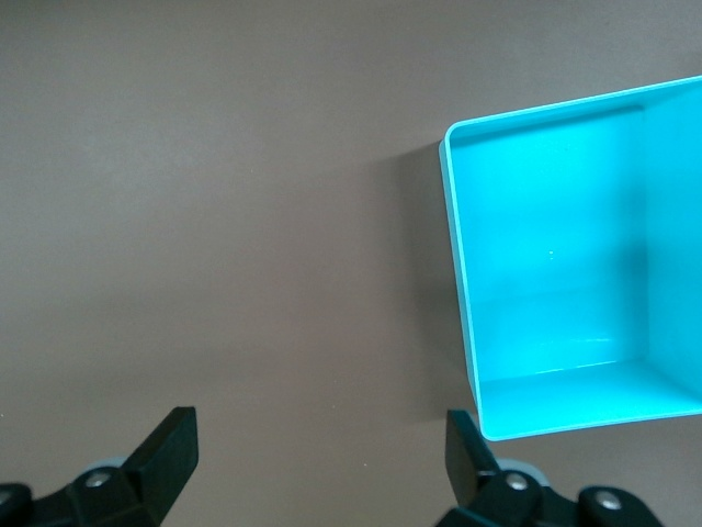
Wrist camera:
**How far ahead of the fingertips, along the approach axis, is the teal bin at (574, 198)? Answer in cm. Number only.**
32.3

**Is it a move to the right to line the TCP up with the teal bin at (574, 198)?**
Yes

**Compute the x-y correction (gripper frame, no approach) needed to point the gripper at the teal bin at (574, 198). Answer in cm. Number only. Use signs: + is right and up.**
[26.3, 9.8]

